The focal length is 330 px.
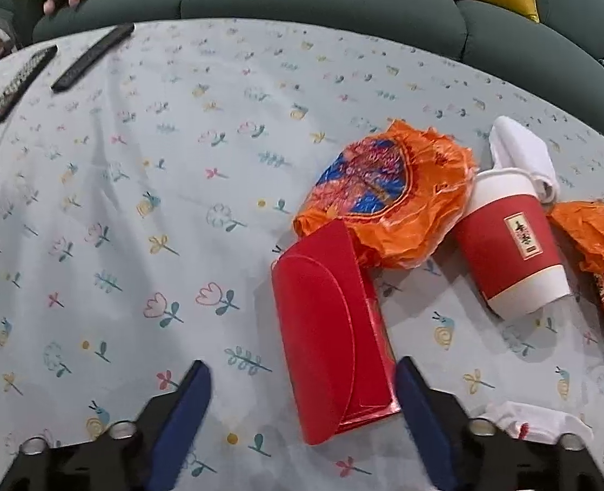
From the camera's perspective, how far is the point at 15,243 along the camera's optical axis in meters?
0.182

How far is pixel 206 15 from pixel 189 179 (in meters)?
0.720

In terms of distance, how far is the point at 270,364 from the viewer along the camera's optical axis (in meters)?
0.154

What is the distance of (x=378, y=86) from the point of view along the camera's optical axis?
286mm

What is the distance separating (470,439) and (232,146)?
0.225 m

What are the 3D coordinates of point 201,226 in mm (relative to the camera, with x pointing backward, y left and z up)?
(-193, 60, 12)

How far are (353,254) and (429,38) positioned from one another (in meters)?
0.711

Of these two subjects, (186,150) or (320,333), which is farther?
(186,150)

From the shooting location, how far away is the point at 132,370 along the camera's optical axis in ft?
0.480

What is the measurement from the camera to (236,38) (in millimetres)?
330

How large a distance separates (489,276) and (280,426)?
13.8 centimetres

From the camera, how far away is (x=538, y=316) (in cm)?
17.3

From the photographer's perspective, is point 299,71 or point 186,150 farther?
point 299,71

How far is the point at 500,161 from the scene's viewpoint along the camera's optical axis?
0.738 ft

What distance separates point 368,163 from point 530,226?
0.358 feet

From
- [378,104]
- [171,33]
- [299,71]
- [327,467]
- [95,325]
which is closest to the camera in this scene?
[327,467]

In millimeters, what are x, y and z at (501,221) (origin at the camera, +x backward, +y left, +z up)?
(-166, -114, 16)

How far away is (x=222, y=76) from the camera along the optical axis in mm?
282

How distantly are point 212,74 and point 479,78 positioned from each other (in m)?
0.301

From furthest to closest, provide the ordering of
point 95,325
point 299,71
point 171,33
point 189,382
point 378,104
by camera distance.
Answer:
1. point 171,33
2. point 299,71
3. point 378,104
4. point 95,325
5. point 189,382

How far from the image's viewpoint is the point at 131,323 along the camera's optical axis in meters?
0.160

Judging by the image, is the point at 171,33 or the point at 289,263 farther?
the point at 171,33

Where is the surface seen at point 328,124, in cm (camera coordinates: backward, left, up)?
(-24.8, -2.1, 9.5)
